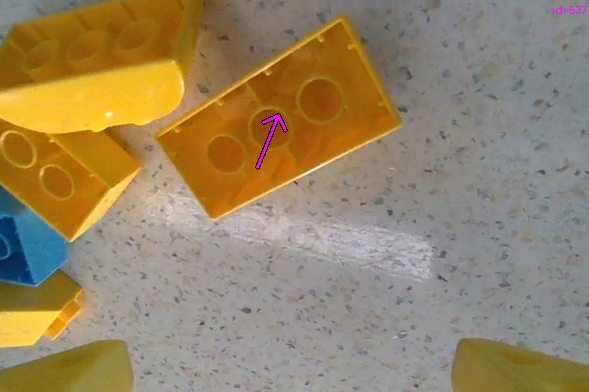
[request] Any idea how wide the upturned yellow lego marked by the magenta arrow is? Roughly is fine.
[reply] 31 mm, roughly.
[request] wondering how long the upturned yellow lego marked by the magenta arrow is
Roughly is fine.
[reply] It's 63 mm long.
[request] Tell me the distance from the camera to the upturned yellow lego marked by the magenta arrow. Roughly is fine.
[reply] Roughly 118 mm.
